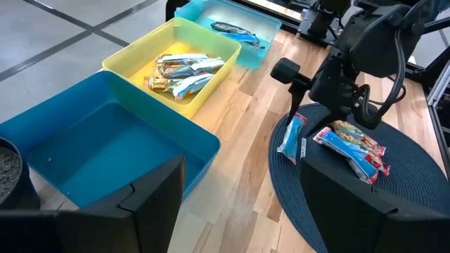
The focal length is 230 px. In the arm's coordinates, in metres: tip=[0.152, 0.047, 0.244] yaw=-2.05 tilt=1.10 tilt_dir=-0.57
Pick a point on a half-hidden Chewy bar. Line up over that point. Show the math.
Half-hidden Chewy bar: at (286, 148)
Spot straight below the gripper: below the image
Error right in the image ≈ 0.141 m
Error up in the image ≈ 0.199 m
Image right, in the arm's axes = (cos(yaw), sin(yaw)) = (cos(-2.05), sin(-2.05)) = (-0.461, -0.887)
Image up, in the arm's axes = (-sin(yaw), cos(yaw)) = (0.887, -0.461)
Move = error right × image right + error up × image up = 0.141 × (-0.461, -0.887) + 0.199 × (0.887, -0.461) = (0.112, -0.217) m
Goal = tip + move = (0.152, 0.047) + (0.112, -0.217) = (0.264, -0.170) m
Length of the move = √(0.112² + (-0.217)²) = 0.244 m
Lined up already (within 0.02 m)? 0.244 ≥ 0.02, so no
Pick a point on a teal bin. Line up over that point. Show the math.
Teal bin: at (94, 137)
Spot straight below the gripper: below the image
Error right in the image ≈ -0.198 m
Error up in the image ≈ 0.188 m
Image right, in the arm's axes = (cos(yaw), sin(yaw)) = (cos(-2.05), sin(-2.05)) = (-0.461, -0.887)
Image up, in the arm's axes = (-sin(yaw), cos(yaw)) = (0.887, -0.461)
Move = error right × image right + error up × image up = -0.198 × (-0.461, -0.887) + 0.188 × (0.887, -0.461) = (0.258, 0.089) m
Goal = tip + move = (0.152, 0.047) + (0.258, 0.089) = (0.410, 0.136) m
Length of the move = √(0.258² + 0.089²) = 0.273 m
Lined up already (within 0.02 m)? 0.273 ≥ 0.02, so no
